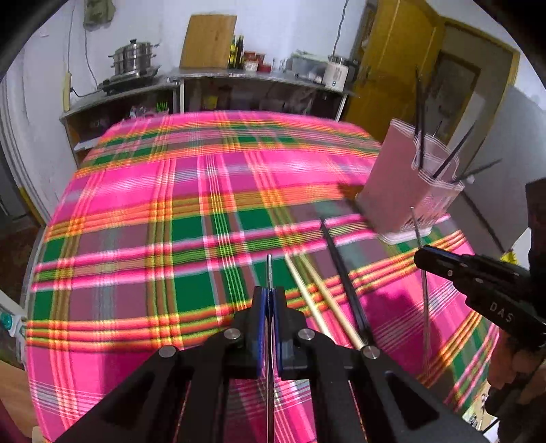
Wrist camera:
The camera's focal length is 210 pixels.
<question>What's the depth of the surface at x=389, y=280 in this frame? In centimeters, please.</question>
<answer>The surface at x=389, y=280 has a depth from the camera of 22.1 cm.</answer>
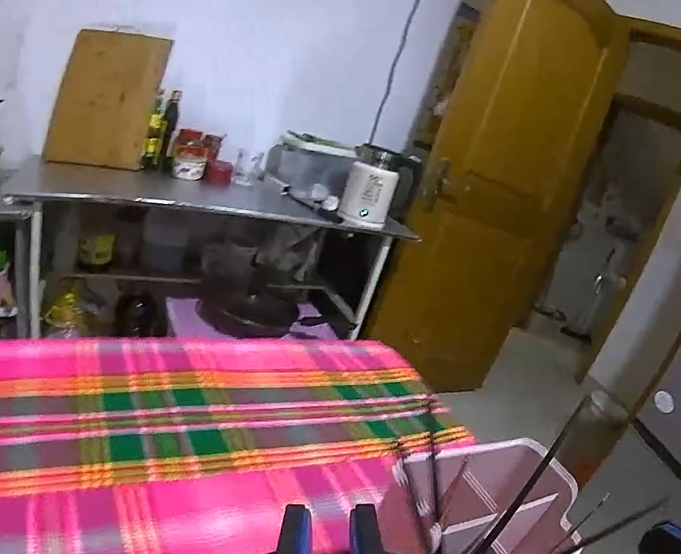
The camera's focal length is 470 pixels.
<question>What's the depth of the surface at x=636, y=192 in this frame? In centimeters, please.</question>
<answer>The surface at x=636, y=192 has a depth from the camera of 309.9 cm.</answer>
